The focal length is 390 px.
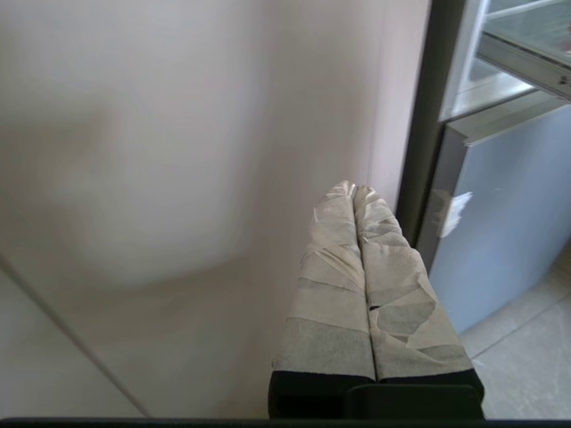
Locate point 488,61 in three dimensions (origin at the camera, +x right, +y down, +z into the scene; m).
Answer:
(0.294, -0.222, 0.543)

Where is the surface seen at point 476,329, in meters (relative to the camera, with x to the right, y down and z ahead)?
(0.582, 0.354, 1.141)

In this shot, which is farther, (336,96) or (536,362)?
(536,362)

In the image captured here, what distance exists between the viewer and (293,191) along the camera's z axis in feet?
1.82

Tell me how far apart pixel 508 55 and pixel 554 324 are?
0.98 m

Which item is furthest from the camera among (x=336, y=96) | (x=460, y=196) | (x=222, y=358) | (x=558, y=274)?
(x=558, y=274)

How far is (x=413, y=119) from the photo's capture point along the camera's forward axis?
61.2cm

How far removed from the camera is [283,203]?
56.1cm

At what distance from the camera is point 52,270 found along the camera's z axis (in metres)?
0.47

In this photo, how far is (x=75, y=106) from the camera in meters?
0.36

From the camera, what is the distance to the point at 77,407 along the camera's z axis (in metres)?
0.64

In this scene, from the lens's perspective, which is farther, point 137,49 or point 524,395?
point 524,395

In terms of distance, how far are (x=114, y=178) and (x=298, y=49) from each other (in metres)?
0.24

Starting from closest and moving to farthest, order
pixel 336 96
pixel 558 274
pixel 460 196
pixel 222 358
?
pixel 336 96, pixel 460 196, pixel 222 358, pixel 558 274

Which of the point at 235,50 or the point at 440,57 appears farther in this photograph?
the point at 440,57

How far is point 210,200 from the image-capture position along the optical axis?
0.50m

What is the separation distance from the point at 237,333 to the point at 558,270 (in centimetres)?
115.5

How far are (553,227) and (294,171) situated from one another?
755 mm

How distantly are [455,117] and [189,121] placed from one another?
39.7 centimetres

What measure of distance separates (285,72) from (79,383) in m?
0.55

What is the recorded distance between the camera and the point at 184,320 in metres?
0.63

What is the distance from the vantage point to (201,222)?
518 millimetres

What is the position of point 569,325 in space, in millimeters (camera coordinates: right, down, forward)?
(874, 344, 1124)
